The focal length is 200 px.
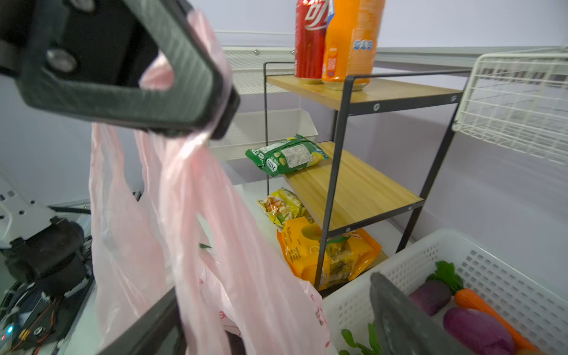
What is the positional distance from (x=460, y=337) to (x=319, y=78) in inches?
16.51

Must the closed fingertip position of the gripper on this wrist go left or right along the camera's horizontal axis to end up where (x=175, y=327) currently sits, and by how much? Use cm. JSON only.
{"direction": "left", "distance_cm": 3.9}

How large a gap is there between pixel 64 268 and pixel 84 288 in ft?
0.22

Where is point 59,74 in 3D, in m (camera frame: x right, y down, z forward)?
(-0.079, -0.032, 0.071)

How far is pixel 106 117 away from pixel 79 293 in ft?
1.69

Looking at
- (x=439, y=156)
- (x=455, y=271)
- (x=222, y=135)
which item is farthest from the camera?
(x=455, y=271)

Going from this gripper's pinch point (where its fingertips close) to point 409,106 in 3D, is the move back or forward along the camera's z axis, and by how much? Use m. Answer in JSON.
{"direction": "forward", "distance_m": 0.139}

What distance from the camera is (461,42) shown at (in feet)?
1.20

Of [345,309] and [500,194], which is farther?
[500,194]

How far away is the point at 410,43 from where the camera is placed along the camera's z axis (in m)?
0.46

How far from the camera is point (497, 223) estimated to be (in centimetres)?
35.9

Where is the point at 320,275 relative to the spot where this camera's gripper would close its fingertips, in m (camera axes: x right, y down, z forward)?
(0.069, 0.113, 0.241)

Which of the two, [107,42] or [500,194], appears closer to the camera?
[107,42]

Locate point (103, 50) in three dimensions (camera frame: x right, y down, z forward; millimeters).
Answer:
(-68, -44, 76)

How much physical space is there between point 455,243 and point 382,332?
0.42 metres

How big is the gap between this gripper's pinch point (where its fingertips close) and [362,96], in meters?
0.21

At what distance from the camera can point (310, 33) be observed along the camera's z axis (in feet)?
0.94

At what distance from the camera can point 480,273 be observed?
353mm

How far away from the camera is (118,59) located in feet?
0.26

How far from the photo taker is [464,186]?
1.323ft

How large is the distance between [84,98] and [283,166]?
35.5 centimetres

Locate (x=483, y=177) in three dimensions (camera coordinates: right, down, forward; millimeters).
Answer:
(381, 10, 372)

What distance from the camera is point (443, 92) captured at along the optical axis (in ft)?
0.83

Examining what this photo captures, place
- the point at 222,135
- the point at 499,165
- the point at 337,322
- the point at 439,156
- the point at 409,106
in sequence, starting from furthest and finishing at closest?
1. the point at 499,165
2. the point at 439,156
3. the point at 337,322
4. the point at 409,106
5. the point at 222,135

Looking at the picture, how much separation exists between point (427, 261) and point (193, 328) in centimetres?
44.8

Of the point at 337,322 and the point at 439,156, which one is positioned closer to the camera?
the point at 337,322

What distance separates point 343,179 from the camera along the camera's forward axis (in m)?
0.41
